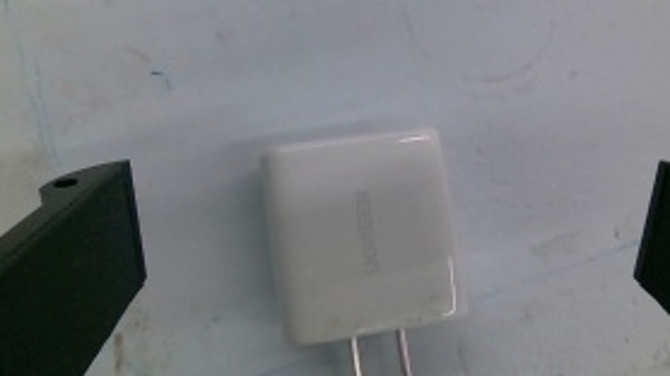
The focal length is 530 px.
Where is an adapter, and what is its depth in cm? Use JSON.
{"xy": [355, 189], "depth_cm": 12.9}
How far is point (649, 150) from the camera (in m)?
0.166
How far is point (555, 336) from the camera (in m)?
0.156
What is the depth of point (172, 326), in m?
0.146
